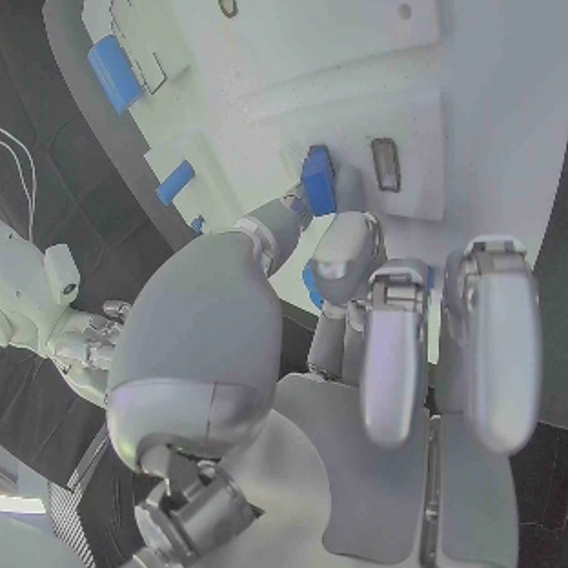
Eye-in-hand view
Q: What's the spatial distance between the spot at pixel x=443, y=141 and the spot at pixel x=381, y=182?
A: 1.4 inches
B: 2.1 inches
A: A
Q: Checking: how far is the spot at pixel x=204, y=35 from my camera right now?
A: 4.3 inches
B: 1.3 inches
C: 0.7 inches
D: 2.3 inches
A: A
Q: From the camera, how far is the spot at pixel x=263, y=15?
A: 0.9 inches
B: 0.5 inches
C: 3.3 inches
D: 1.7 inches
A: C
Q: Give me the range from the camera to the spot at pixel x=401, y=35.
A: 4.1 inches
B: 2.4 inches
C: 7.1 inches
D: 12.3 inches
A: B
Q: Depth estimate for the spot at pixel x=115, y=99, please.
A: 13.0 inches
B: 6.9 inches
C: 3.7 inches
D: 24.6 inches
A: B
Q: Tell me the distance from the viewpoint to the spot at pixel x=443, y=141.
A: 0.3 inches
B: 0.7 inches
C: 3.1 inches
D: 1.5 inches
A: C
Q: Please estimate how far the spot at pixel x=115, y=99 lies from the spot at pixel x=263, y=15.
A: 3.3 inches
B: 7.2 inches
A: B
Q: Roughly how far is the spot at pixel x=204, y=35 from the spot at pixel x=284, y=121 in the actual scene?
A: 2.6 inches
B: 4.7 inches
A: A
